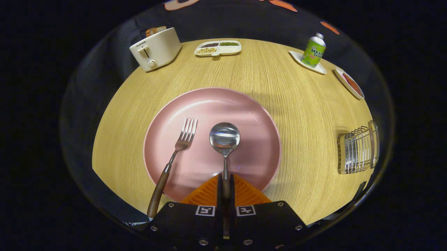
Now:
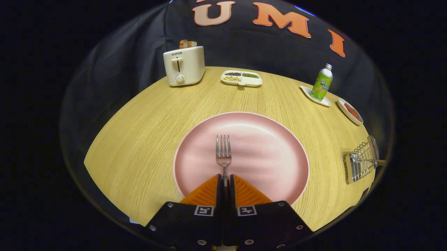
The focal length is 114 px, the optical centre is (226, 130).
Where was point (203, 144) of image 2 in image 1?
[169, 128]
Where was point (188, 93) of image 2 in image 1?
[161, 75]
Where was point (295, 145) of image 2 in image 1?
[269, 122]
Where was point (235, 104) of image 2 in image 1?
[207, 77]
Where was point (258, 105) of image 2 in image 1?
[233, 74]
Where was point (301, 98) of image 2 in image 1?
[289, 63]
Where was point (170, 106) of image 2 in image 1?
[145, 92]
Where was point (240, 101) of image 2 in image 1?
[212, 73]
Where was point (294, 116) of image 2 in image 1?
[276, 84]
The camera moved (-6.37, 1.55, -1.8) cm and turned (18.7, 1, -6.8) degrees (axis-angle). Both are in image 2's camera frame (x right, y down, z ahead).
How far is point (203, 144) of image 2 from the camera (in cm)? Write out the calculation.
Match in image 1: (169, 128)
Lens distortion: too large to triangulate
Estimated depth ≈ 19.0 cm
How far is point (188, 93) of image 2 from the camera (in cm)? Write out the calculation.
Match in image 1: (161, 75)
Lens distortion: too large to triangulate
Estimated depth ≈ 33.2 cm
